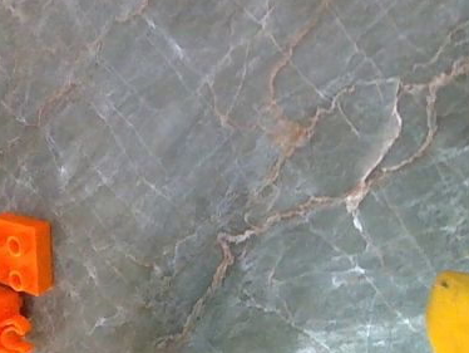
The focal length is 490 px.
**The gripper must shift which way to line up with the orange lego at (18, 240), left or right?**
Left.

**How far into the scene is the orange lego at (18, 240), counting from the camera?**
Roughly 21.3 cm.

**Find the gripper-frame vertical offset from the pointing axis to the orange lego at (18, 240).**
Down by 7.2 cm.

